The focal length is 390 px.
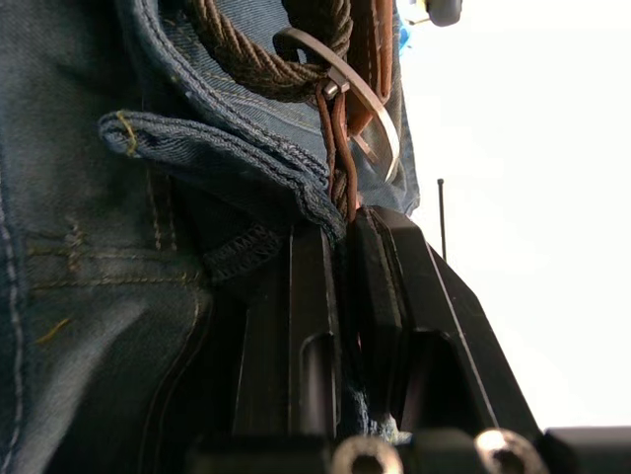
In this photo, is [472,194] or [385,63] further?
[472,194]

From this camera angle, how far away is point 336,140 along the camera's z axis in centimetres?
9.3

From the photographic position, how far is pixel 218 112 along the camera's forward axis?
8.1 centimetres

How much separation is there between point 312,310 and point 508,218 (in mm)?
627

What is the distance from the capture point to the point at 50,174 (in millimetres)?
91

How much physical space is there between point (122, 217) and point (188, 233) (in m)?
0.019

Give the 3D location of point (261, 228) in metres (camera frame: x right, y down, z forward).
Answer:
(-0.013, -0.001, 0.101)

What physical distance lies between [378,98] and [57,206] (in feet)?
0.266

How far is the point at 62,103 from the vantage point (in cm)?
9.5

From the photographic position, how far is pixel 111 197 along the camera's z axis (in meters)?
0.099

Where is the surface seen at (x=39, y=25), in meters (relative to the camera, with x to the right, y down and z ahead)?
(-0.066, -0.050, 0.093)

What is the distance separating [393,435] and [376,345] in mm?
21

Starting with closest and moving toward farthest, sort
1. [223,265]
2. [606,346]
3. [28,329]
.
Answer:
[28,329], [223,265], [606,346]

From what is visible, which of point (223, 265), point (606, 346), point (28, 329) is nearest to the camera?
point (28, 329)

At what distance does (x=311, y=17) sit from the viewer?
0.315ft

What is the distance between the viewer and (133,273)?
10.0cm

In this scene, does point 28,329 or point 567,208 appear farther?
point 567,208

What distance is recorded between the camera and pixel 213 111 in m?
0.081

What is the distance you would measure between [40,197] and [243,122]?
0.164 feet

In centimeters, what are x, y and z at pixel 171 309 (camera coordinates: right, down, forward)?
(-3.8, 2.0, 10.4)

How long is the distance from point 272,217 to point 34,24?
7.3 centimetres

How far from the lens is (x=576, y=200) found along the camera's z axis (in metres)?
0.571

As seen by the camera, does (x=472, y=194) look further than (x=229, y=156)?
Yes
